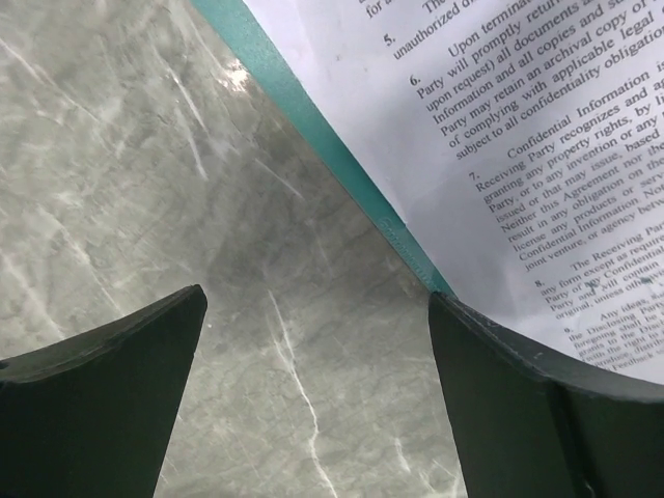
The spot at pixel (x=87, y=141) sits 14 centimeters from the camera.
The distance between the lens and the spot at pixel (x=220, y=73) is 12 centimeters.
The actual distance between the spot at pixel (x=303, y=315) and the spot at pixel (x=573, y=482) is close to 11 centimeters.
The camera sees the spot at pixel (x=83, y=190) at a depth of 15 centimeters.
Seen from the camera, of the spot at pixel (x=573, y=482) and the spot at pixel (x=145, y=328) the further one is the spot at pixel (x=145, y=328).
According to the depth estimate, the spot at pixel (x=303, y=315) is 16 centimeters from the camera.
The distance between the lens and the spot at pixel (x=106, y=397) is 9 centimeters.
